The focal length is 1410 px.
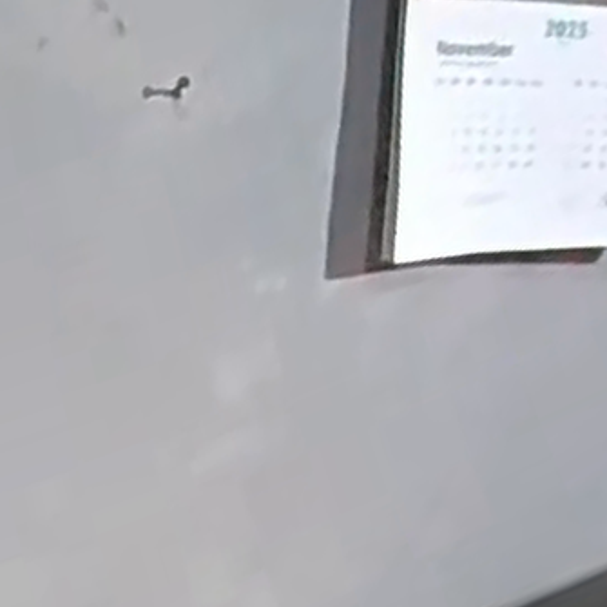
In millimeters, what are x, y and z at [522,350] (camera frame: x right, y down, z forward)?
(231, 50, 1497)

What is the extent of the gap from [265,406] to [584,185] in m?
0.306

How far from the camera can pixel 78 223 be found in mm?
908

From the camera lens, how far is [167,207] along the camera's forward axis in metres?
0.935

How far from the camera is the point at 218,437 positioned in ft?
3.300

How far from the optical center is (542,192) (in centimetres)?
108.3

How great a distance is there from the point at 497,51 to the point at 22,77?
1.139 feet

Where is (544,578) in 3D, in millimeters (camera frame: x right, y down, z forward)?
(270, 309, 1594)

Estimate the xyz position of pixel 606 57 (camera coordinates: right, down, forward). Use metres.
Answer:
(0.228, -0.186, 1.071)

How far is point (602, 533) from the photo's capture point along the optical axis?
1579mm

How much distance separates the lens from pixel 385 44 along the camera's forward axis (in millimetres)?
980

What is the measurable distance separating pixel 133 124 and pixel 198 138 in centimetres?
4.9

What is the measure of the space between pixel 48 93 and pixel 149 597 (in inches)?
13.87

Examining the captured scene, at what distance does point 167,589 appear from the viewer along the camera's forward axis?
3.221 feet

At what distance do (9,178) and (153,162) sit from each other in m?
0.102

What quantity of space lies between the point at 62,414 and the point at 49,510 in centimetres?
6.4

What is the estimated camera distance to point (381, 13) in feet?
3.202

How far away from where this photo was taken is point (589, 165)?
1.105 m
